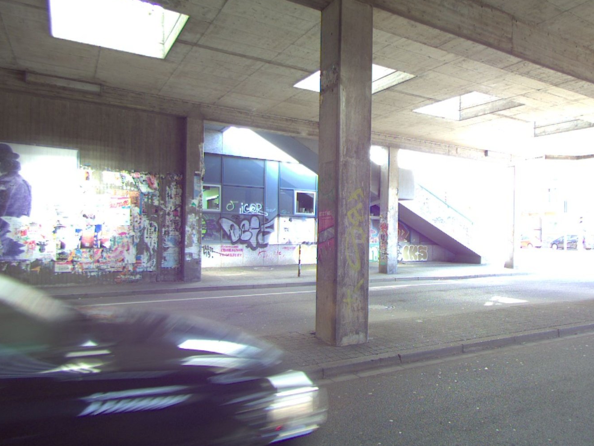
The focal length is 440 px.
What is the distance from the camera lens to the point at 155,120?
12426 mm

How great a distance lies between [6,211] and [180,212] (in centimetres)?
393

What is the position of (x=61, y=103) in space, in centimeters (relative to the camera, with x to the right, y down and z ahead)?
(-579, -283, 1148)

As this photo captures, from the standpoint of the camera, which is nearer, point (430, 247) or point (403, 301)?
point (403, 301)

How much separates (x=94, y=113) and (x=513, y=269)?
1574cm

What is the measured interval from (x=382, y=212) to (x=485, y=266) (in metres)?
5.56

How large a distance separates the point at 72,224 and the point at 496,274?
13394mm

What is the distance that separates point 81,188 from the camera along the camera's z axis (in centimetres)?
1162

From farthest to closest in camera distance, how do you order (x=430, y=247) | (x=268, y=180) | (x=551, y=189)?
(x=551, y=189) → (x=430, y=247) → (x=268, y=180)

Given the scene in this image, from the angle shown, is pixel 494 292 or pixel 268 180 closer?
pixel 494 292

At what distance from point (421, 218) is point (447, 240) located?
2.52m

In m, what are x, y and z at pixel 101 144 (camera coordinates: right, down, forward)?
(-4.99, -1.92, 11.81)

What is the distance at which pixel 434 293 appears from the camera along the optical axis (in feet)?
33.3

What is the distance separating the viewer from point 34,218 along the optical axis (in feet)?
36.8

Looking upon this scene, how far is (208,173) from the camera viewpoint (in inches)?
653

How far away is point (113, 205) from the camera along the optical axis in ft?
39.2

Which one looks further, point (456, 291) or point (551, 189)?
point (551, 189)

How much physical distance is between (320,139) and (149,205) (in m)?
8.09

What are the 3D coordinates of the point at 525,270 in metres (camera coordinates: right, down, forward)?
(9.59, 1.91, 17.61)

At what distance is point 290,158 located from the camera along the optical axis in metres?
17.9

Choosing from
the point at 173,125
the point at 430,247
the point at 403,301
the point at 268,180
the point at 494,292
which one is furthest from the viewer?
the point at 430,247

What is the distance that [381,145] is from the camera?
1593 cm

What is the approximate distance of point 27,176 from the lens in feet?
36.6
